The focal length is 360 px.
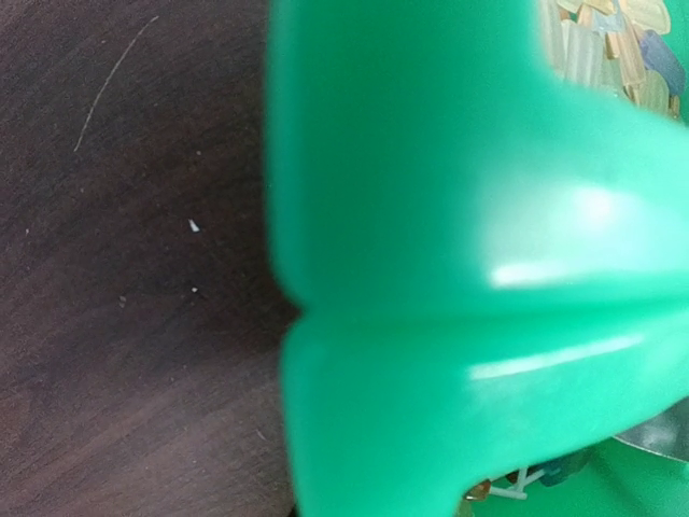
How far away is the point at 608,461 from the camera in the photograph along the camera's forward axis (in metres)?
0.121

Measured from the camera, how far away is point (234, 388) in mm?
126

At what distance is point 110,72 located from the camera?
94 mm

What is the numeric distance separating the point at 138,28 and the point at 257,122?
0.195 ft

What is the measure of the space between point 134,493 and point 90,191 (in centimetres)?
13.8

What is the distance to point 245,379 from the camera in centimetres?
12.6

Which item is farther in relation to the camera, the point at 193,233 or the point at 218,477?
the point at 218,477

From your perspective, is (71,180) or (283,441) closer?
(71,180)

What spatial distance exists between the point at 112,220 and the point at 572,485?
20.4 centimetres

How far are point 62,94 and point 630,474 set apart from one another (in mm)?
276

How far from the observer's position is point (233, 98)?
0.105m

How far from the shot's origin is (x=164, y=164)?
0.345 feet

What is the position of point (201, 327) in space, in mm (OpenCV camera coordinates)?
(-54, 21, 119)

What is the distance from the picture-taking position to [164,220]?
109 millimetres

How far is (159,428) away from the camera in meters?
0.124

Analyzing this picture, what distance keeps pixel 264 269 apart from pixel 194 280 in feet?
0.081

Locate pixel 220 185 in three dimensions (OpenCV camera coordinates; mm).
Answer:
(-44, -27, 111)

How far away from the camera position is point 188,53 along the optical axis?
3.87 inches

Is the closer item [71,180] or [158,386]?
[71,180]

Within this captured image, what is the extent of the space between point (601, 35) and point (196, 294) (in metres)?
0.177

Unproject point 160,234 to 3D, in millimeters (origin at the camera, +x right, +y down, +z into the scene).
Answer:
(-65, -12, 110)
